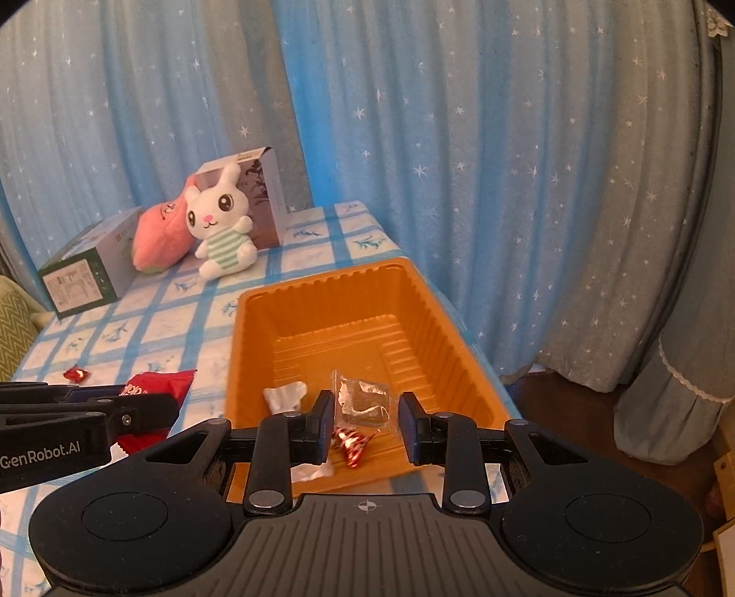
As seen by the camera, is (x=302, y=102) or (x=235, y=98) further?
(x=302, y=102)

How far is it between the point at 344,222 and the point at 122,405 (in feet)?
2.087

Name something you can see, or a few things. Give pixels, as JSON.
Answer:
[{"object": "clear-wrapped snack", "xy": [363, 402]}]

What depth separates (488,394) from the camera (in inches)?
9.74

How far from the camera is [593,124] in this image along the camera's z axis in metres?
0.633

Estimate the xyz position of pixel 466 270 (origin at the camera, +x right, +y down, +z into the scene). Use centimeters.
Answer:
(26.3, -12.5, 87.5)

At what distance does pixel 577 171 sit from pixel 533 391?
0.832 metres

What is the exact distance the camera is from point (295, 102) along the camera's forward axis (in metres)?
0.676

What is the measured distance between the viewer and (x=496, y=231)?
84.2 centimetres

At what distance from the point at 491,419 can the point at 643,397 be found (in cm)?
107.9

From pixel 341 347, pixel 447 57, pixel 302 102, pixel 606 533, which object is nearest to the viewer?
pixel 606 533

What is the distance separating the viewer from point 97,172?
71.9cm

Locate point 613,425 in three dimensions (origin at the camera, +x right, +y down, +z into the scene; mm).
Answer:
(940, 409, 1014)

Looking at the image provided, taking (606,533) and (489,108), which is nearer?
(606,533)

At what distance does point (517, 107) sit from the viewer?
647 millimetres

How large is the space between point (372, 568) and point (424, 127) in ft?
2.661

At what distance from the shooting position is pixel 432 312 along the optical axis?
0.337 m

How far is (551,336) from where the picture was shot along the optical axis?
3.674 feet
